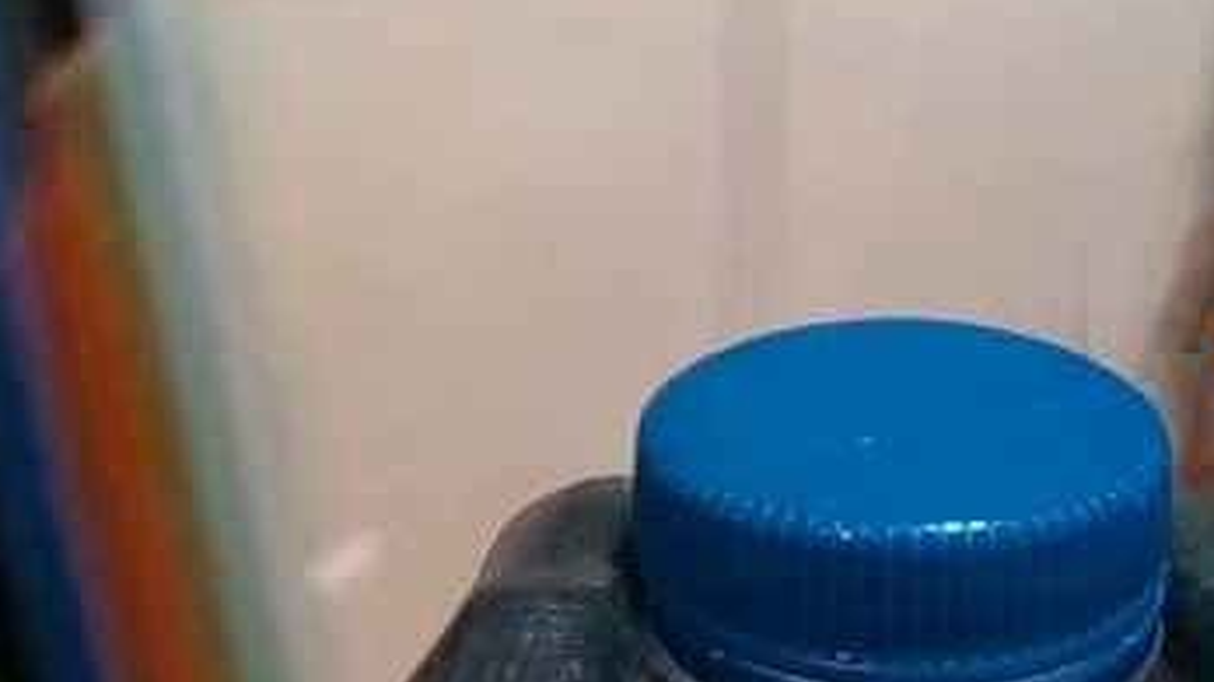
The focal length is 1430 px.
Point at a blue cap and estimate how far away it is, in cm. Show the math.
Position in the image: (904, 522)
Edge pixels: (634, 530), (1165, 544)
Size in pixels = √((1165 - 634)² + (544 - 530)²) = 531 px
Real size ≈ 2.7 cm
Distance from the camera = focal length · real size / size in pixels = 1430 · 2.7 / 531 = 7.3 cm
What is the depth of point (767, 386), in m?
0.081
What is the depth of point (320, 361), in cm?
76.4
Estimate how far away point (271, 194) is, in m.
0.709
